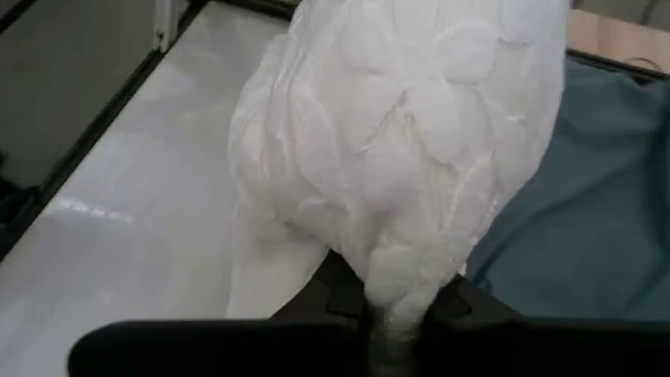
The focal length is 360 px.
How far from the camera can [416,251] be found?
0.07 m

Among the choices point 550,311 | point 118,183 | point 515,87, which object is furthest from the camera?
point 118,183

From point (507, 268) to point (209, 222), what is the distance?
28.8cm

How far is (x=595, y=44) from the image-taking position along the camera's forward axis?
18.86 inches

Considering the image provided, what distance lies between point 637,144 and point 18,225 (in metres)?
0.64

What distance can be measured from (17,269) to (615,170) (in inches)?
23.47

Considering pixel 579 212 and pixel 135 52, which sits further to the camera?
pixel 135 52

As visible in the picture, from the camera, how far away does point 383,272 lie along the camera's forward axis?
0.241 ft

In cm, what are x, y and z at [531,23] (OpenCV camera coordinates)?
(4.2, -3.5, 7.4)

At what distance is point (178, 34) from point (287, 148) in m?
0.50

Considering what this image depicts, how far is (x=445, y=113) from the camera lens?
0.07 metres

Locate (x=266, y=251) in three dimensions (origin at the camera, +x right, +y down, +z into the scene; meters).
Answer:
(-0.021, 0.019, 0.108)

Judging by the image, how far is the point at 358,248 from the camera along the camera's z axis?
0.08 metres

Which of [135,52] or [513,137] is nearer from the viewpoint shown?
[513,137]

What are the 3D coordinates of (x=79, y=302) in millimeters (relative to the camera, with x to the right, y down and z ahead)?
(-239, 107, 335)

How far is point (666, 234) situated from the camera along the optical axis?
310mm

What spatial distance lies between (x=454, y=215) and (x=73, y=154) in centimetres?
47.3

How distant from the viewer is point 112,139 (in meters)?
0.42

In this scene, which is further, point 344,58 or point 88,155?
point 88,155

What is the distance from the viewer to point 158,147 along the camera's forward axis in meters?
0.41

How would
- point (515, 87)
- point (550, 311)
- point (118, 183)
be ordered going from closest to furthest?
point (515, 87) < point (550, 311) < point (118, 183)

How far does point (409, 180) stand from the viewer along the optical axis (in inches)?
2.93

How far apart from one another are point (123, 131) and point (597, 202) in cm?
51.9
